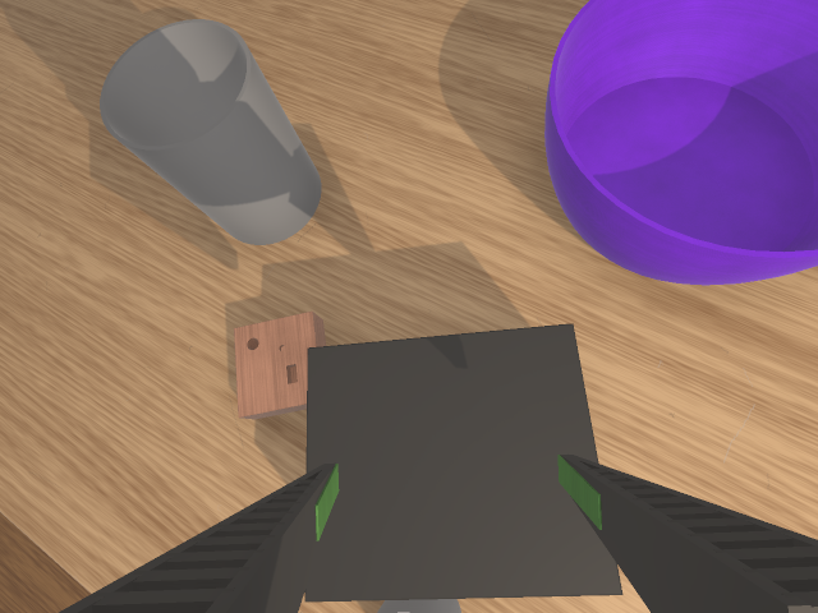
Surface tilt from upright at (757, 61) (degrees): 18°
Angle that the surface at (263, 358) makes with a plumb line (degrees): 90°
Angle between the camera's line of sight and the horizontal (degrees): 71°
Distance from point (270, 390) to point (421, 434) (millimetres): 118 millimeters
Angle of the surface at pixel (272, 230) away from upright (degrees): 0°
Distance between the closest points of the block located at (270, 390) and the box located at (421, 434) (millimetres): 7 millimeters
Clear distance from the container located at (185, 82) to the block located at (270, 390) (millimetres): 71 millimeters
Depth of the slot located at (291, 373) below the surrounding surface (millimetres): 6 millimeters
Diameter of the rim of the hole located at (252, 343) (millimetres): 8 millimeters
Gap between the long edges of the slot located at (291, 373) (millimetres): 7 millimeters
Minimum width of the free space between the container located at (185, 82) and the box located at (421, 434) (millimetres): 115 millimeters
